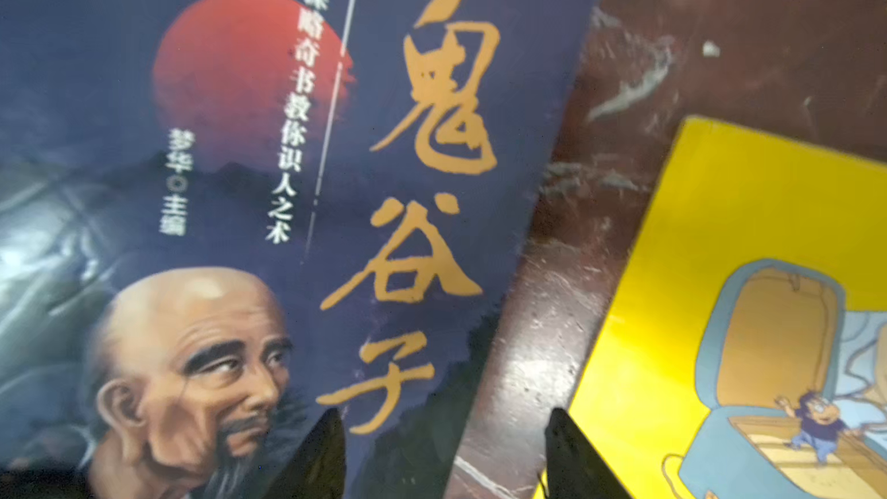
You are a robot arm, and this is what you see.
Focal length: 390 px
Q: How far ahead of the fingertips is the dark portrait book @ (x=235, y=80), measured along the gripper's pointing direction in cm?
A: Approx. 2.3 centimeters.
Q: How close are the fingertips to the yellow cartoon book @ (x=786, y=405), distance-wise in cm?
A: Approx. 12.2 centimeters.
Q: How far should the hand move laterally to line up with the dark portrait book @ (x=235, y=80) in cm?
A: 4.5 centimeters to the left.
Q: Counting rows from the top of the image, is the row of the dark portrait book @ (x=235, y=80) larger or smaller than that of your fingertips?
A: Smaller.
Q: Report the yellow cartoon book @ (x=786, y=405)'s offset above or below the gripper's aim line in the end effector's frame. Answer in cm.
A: 2.6 centimeters down.
